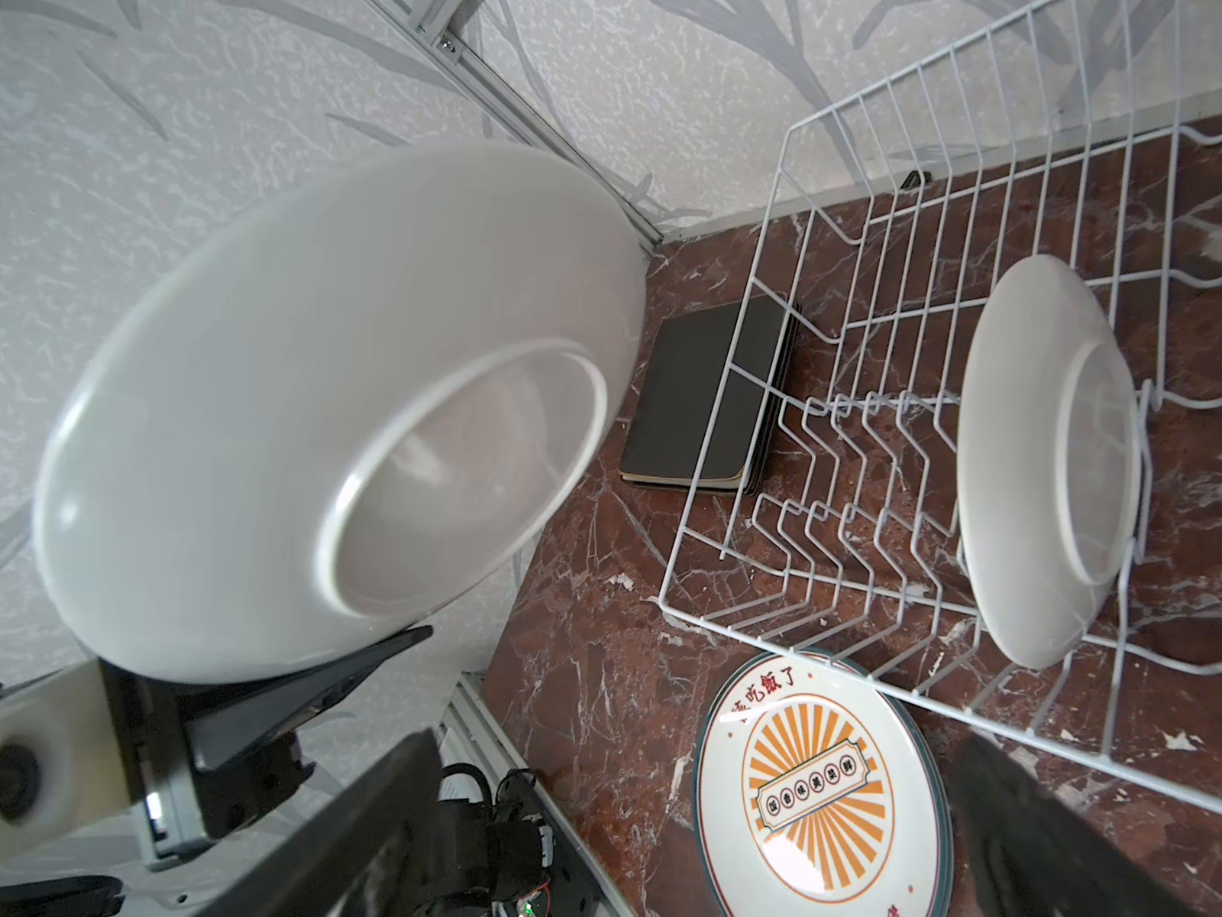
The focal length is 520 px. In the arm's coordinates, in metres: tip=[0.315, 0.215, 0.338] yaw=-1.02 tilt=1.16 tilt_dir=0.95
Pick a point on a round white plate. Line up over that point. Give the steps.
Round white plate: at (1050, 418)
Going straight down, the gripper lands at: (1050, 775)
Gap right in the picture ≈ 0.069 m
Gap up in the picture ≈ 0.126 m
Picture right, in the arm's axes = (cos(yaw), sin(yaw)) = (cos(-1.02), sin(-1.02)) = (0.523, -0.852)
Picture up, in the arm's axes = (-sin(yaw), cos(yaw)) = (0.852, 0.523)
Move = gap right * picture right + gap up * picture up = 0.069 * (0.523, -0.852) + 0.126 * (0.852, 0.523) = (0.143, 0.007) m
New position = tip + move = (0.315, 0.215) + (0.143, 0.007) = (0.458, 0.222) m
Distance to move = sqrt(0.143^2 + 0.007^2) = 0.143 m
Already lined up (within 0.02 m)? 0.143 >= 0.02, so no
